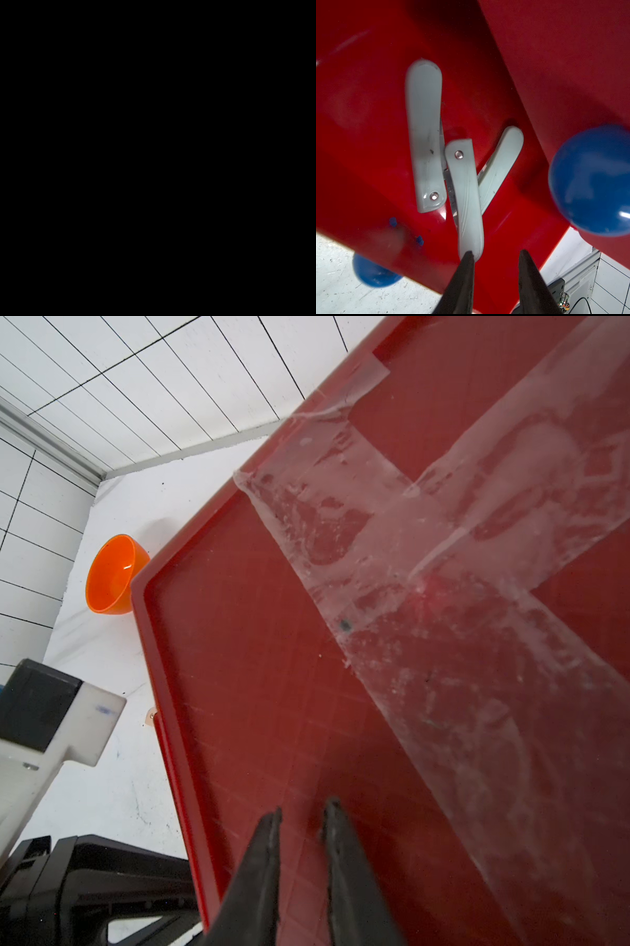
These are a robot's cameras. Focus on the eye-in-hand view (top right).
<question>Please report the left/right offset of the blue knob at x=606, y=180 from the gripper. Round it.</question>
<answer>Should be 3 cm right.</answer>
